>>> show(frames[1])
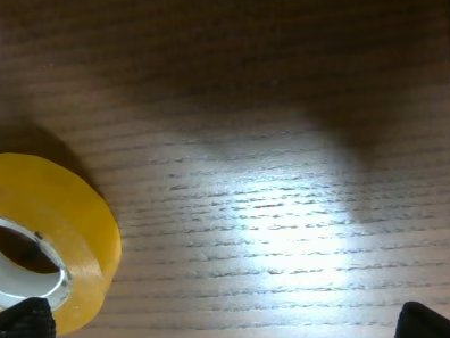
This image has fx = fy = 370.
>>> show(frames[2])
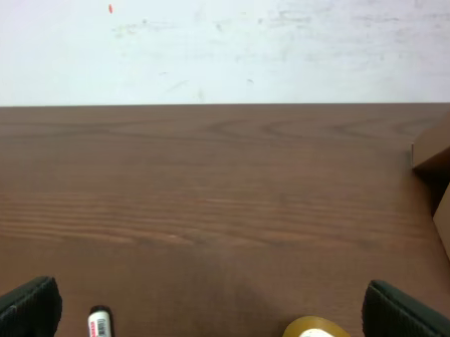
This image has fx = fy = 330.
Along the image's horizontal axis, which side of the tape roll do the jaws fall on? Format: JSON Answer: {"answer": "left"}
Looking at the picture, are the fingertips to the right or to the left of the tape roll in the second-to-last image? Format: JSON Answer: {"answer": "right"}
